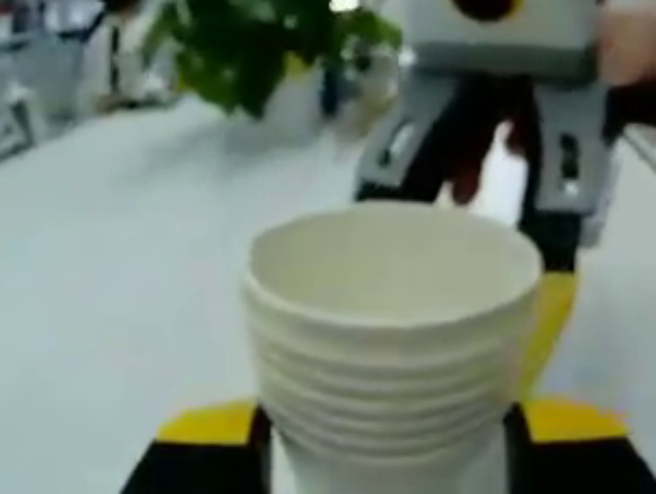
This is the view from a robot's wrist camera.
How far is the white round table at 5,345 from the spot at 239,321 (cm)? Return JSON.
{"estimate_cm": 19.7}
Which is closer to the camera if you compare the potted plant at 265,42 and the spot at 429,120? Return JSON.
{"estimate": "spot at 429,120"}
How far does the camera sit from the white round table at 5,345 (cm)? Return JSON.
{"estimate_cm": 29.2}
what depth is the spot at 208,473 at
In cm, please. Return JSON.
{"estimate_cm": 8.1}
Please tell me the depth of the spot at 639,440 as seen from the camera. In cm, please. Return JSON.
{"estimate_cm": 18.1}
From this vantage point, how far off is the spot at 243,87 (cm)? Return JSON.
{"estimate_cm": 58.5}
Checking: how far is the spot at 239,321 from my camera right now (cm)? Return JSON.
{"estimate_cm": 31.2}
